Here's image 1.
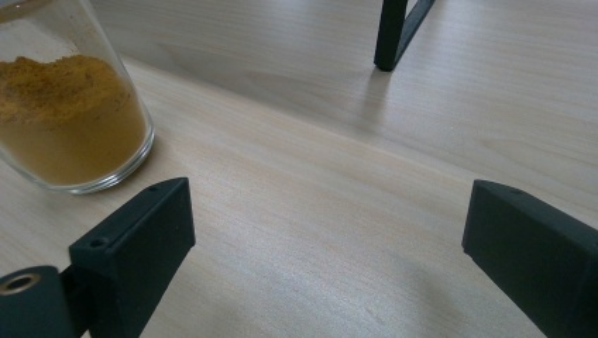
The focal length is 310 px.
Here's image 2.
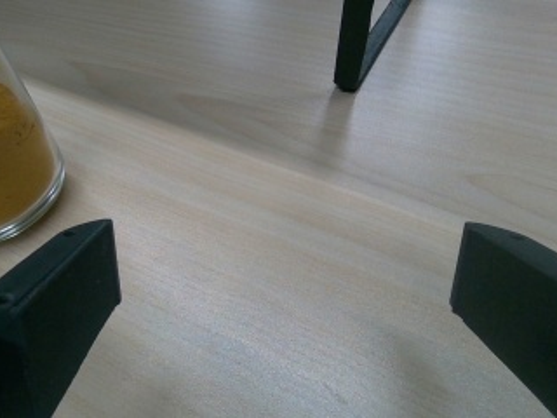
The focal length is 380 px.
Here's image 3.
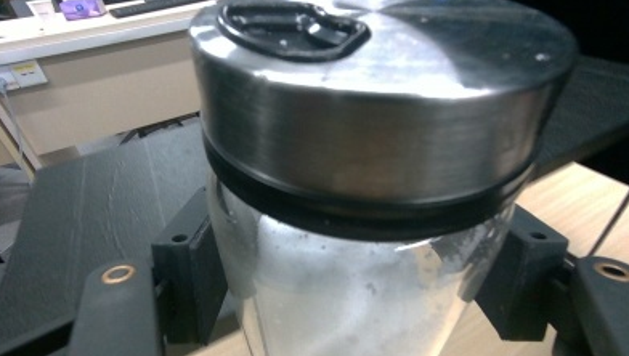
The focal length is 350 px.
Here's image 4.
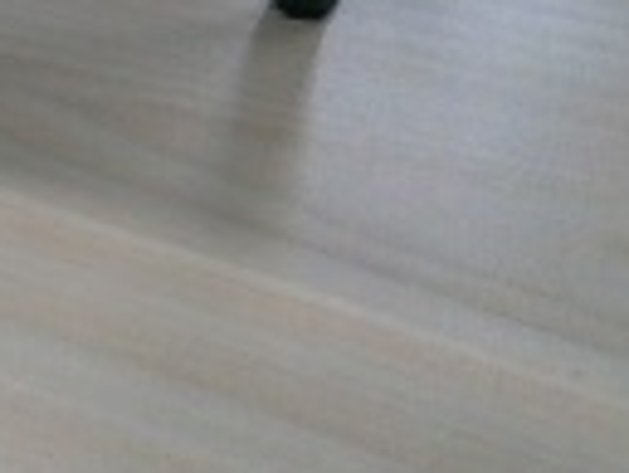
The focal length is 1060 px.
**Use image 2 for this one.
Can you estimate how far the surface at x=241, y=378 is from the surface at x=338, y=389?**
0.029 m

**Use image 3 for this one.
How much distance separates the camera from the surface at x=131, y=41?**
1.294 m

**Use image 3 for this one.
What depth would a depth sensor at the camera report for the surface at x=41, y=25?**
1.363 m

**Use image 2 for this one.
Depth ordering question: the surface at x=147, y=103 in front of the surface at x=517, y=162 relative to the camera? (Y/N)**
N

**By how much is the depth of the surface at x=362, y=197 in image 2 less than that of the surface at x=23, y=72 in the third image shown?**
1.041 m

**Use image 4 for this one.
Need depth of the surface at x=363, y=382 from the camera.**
0.155 m

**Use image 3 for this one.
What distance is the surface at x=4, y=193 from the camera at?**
1.702 m

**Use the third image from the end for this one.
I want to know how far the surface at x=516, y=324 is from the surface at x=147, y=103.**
0.196 m

